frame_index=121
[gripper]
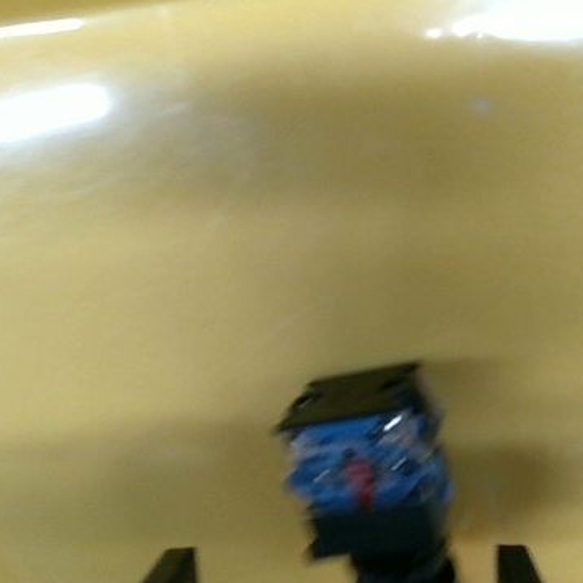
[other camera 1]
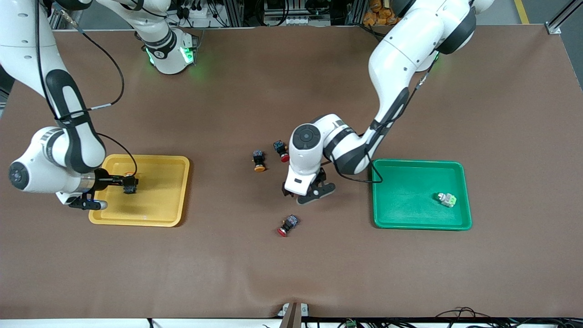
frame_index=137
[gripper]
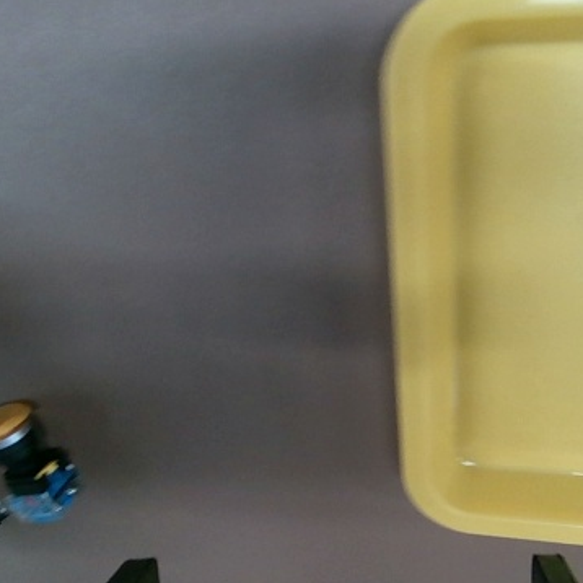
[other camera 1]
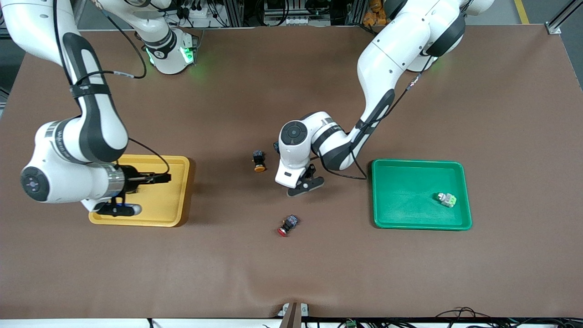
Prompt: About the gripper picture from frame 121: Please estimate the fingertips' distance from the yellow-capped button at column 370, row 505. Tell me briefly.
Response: About 0.9 inches.

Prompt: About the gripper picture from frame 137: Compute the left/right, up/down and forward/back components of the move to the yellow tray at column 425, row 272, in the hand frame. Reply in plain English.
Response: 1.1 inches to the right, 2.9 inches up and 5.1 inches forward to reach the yellow tray at column 425, row 272.

